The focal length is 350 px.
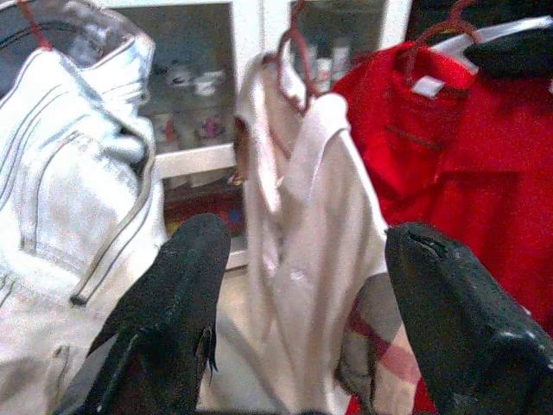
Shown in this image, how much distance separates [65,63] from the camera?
230 millimetres

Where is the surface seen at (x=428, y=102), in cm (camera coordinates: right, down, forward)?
(15.2, -11.3, 35.9)

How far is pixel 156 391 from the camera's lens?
0.202 ft

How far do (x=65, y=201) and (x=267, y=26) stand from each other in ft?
2.327

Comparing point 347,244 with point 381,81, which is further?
point 381,81

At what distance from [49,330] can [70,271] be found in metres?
0.048

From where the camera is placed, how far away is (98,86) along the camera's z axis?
0.810 ft

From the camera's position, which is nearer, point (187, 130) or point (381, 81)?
point (381, 81)

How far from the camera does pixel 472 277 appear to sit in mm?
68

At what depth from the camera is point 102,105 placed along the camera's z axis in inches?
9.23

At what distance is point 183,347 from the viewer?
0.218 ft

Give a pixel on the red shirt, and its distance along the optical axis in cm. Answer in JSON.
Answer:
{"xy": [467, 173], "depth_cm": 33.5}

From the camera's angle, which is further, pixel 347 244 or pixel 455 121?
pixel 455 121

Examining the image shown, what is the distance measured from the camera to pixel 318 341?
0.345 m

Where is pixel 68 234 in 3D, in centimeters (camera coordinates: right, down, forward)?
(-11.8, 1.3, 19.6)

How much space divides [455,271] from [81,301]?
0.206 meters

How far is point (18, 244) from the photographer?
0.206 m

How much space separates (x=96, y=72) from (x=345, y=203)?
204 millimetres
